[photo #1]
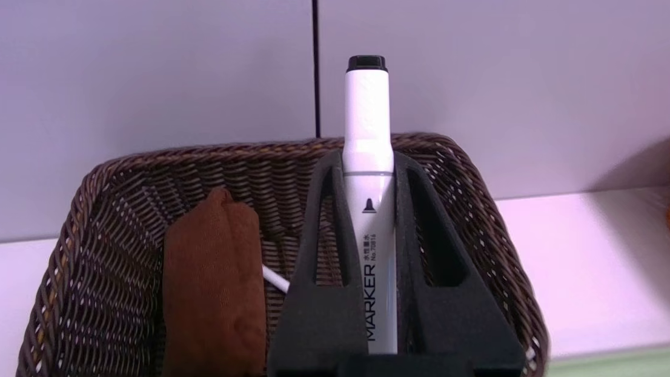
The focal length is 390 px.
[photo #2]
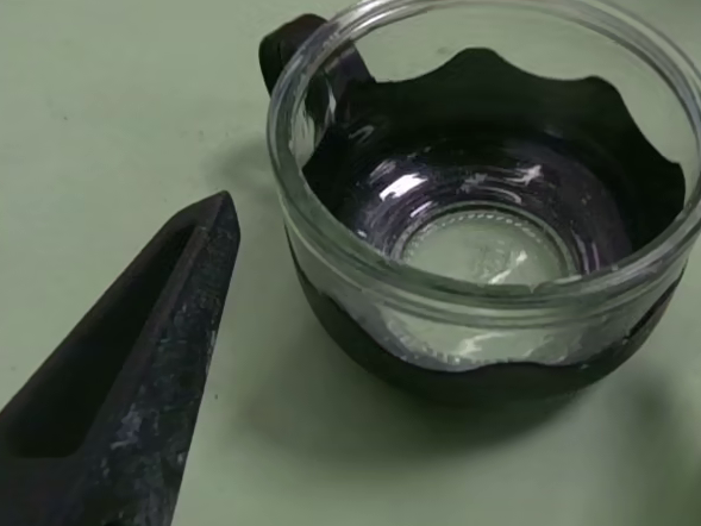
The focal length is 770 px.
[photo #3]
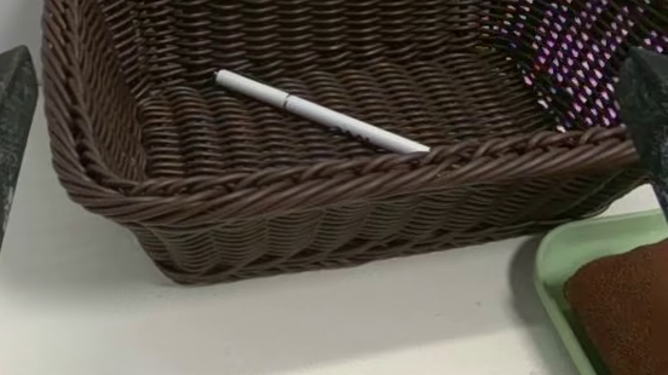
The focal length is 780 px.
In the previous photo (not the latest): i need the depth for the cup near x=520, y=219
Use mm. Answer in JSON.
{"value_mm": 169}
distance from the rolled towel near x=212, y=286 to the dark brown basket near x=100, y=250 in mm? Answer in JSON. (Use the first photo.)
{"value_mm": 84}
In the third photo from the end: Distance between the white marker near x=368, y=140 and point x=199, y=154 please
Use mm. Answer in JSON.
{"value_mm": 219}
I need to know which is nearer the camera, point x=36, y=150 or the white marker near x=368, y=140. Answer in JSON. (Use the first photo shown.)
{"value": "white marker near x=368, y=140"}
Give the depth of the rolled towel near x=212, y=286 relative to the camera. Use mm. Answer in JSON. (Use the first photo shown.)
{"value_mm": 273}
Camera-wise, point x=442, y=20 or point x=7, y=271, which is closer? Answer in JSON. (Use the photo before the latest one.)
{"value": "point x=442, y=20"}
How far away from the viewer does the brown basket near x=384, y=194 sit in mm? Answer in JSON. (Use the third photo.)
{"value_mm": 296}
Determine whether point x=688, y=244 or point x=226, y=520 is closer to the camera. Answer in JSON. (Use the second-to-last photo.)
{"value": "point x=688, y=244"}
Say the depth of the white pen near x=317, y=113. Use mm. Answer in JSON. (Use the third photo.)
{"value_mm": 429}
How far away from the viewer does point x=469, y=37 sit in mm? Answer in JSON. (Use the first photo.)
{"value_mm": 263}
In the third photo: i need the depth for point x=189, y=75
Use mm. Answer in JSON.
{"value_mm": 447}
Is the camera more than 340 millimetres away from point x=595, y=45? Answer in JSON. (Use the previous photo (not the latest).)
{"value": false}
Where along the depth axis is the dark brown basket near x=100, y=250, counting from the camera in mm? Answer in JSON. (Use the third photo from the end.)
{"value_mm": 274}
